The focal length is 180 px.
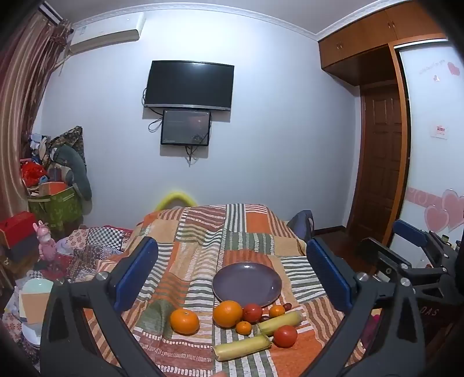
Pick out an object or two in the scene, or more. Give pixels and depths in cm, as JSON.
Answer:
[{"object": "striped patchwork blanket", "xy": [200, 231], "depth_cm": 70.0}, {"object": "smaller screen", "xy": [185, 127], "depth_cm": 133.4}, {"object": "red tomato", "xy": [252, 313], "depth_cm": 31.5}]

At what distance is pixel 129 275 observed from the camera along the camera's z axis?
2.86 inches

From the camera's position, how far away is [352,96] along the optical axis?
1761 millimetres

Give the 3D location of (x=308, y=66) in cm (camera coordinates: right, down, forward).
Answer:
(85.5, -135.7, 153.6)

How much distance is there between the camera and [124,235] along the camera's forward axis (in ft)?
2.671

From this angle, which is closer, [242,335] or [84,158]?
[242,335]

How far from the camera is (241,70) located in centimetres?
140.4

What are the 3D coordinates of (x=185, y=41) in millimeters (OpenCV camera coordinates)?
(-441, -1372, 1208)

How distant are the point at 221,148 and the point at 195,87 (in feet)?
1.930

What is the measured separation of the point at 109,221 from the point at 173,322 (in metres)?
1.546

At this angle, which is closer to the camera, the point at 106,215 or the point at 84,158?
the point at 84,158

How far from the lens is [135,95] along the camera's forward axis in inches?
48.55

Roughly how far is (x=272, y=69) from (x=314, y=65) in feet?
2.026

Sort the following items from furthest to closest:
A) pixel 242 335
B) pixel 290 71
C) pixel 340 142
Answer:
pixel 340 142, pixel 290 71, pixel 242 335

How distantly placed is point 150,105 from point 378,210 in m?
2.574

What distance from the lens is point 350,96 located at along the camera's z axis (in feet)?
5.754

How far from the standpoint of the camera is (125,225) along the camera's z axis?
1.441 meters

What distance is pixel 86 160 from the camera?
1217 mm
